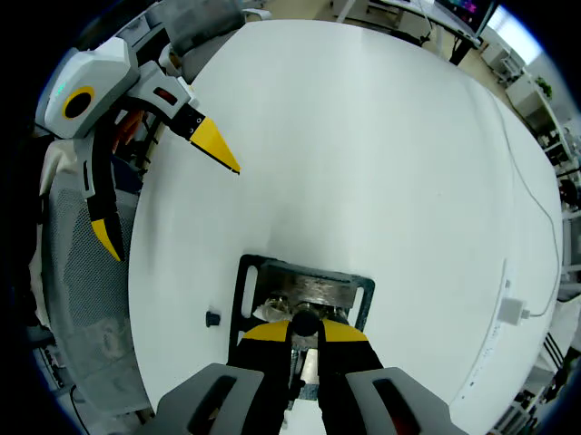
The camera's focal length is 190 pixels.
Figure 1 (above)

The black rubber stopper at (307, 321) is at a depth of 114 mm.
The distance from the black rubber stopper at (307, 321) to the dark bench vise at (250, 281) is 87 mm.
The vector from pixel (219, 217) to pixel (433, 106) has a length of 340 mm.
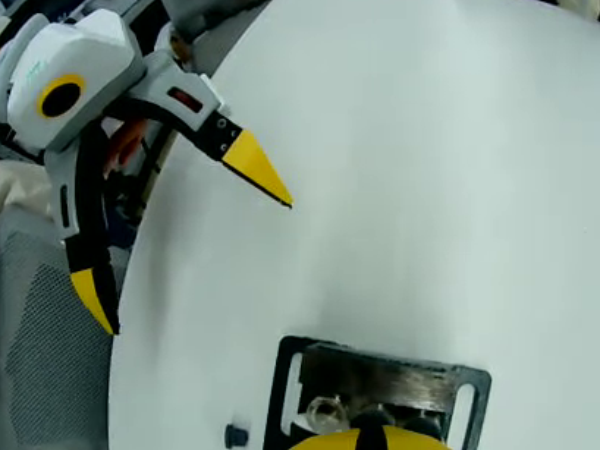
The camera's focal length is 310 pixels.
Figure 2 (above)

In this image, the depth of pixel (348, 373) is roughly 137 mm.
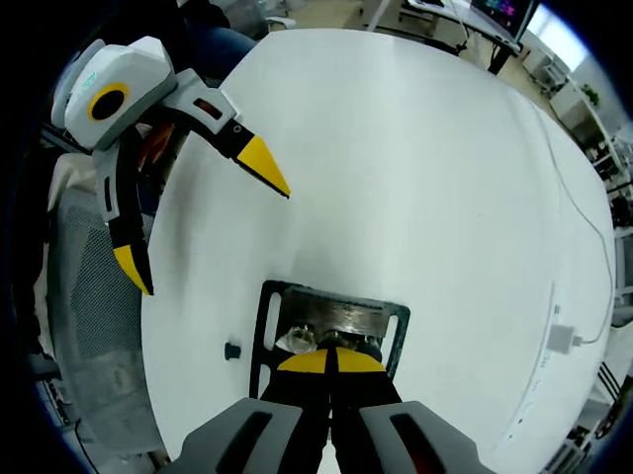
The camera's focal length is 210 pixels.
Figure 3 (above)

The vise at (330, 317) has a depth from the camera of 139 mm.
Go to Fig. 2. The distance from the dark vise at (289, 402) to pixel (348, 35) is 357 mm.
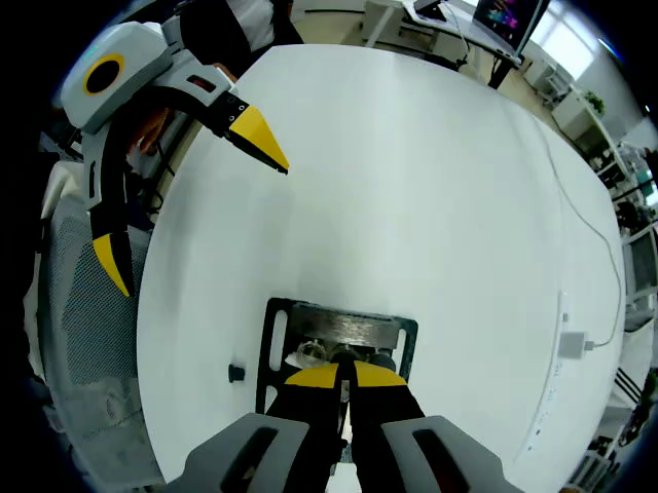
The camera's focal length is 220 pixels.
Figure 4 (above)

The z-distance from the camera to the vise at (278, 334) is 178 mm.
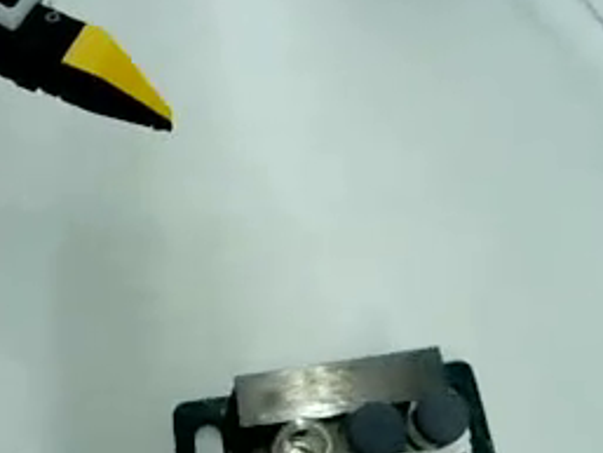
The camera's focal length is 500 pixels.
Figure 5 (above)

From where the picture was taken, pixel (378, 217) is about 264 mm away.
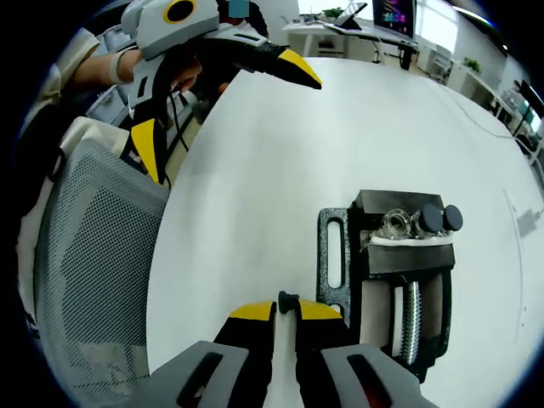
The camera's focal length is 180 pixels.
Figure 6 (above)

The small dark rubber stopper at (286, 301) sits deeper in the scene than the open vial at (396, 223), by 25 mm.
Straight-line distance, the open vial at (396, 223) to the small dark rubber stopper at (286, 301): 95 mm.
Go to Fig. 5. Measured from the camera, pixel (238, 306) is 228 mm away.
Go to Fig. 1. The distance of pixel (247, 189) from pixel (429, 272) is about 220 mm.
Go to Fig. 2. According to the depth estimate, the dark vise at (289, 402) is 177 mm from the camera.
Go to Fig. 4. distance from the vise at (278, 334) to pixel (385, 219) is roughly 145 mm
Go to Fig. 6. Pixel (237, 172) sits 194 mm from the camera.
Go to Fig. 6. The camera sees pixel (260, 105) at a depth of 252 mm.
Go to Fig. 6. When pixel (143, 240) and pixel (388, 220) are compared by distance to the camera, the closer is pixel (388, 220).
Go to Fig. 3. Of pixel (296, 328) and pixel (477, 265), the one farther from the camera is pixel (477, 265).
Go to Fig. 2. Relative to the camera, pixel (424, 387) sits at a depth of 123 mm.
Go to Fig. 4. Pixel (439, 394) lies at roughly 171 mm from the camera.
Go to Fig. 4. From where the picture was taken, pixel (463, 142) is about 234 mm away.
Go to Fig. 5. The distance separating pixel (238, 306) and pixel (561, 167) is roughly 230 mm.
